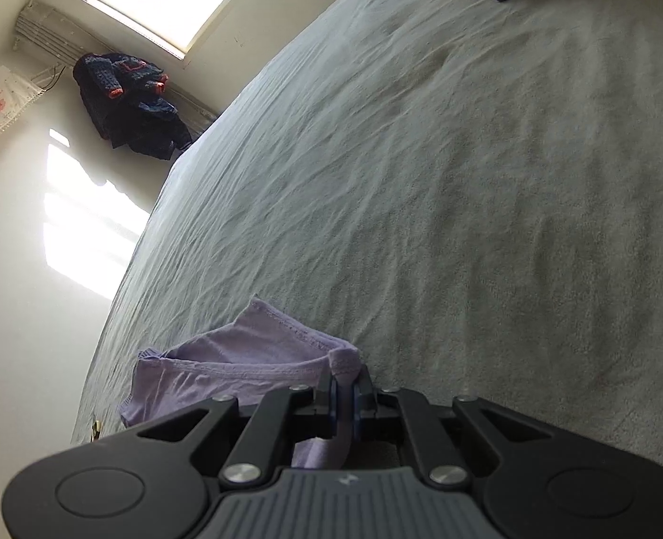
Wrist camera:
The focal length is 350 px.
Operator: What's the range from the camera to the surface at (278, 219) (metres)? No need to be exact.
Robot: The camera is 0.36 m from the surface at (278, 219).
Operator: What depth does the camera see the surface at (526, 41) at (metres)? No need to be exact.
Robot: Close to 0.20 m.
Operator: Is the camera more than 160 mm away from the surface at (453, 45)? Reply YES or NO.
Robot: YES
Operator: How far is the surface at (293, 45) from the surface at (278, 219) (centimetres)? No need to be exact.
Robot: Around 107 cm.
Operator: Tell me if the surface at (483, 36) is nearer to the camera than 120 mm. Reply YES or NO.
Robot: NO
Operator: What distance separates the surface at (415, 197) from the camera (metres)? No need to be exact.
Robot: Its depth is about 0.21 m.
